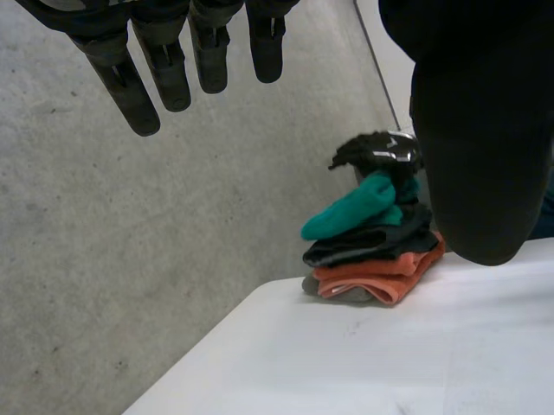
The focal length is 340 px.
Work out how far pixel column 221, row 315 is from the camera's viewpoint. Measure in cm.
The depth is 85.0 centimeters.
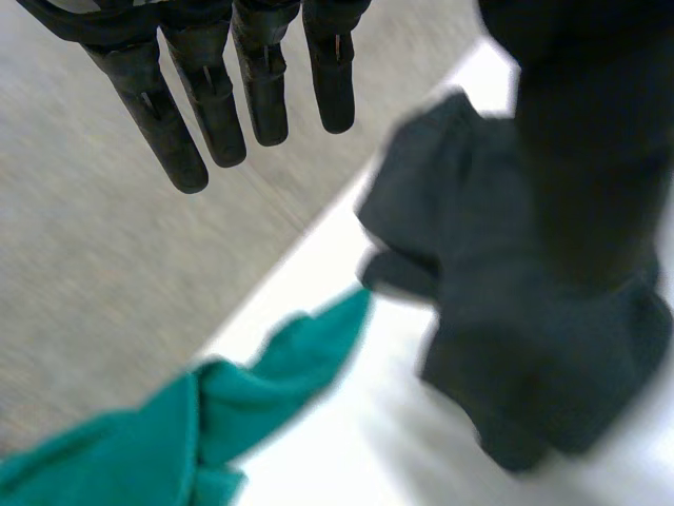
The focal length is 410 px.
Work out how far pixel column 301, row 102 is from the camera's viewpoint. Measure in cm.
The depth is 73.7 centimeters.
